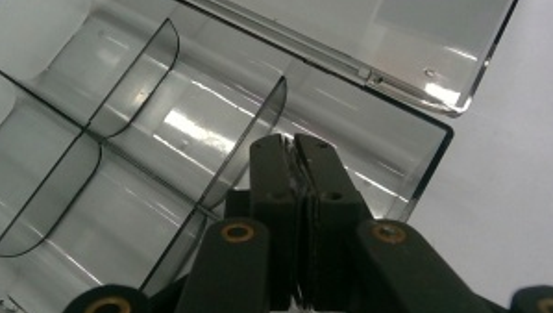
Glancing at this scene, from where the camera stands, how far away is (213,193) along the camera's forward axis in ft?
0.503

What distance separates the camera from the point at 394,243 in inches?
2.75

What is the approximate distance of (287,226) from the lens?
78 mm

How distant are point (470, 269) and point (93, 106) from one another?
0.581 feet

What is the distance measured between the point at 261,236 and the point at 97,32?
176 millimetres

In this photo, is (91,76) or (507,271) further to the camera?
(91,76)

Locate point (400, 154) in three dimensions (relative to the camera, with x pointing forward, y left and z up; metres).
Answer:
(0.164, -0.049, 0.001)

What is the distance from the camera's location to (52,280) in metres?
0.169

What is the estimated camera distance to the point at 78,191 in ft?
0.578

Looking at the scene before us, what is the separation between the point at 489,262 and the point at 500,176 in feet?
0.111

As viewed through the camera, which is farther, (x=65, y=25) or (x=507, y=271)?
(x=65, y=25)

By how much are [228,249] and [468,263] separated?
0.122 m

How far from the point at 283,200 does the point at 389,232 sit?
0.065 ft

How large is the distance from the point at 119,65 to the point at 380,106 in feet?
0.421

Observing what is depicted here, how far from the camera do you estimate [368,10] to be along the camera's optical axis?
18.7 centimetres

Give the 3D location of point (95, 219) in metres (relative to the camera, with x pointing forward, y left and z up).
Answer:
(0.173, 0.080, -0.028)

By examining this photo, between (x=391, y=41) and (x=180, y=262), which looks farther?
(x=391, y=41)

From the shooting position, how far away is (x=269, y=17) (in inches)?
7.45

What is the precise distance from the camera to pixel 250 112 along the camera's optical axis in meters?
0.178

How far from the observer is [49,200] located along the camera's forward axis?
0.551 feet

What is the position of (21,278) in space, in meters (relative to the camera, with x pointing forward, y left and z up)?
(0.170, 0.112, -0.053)
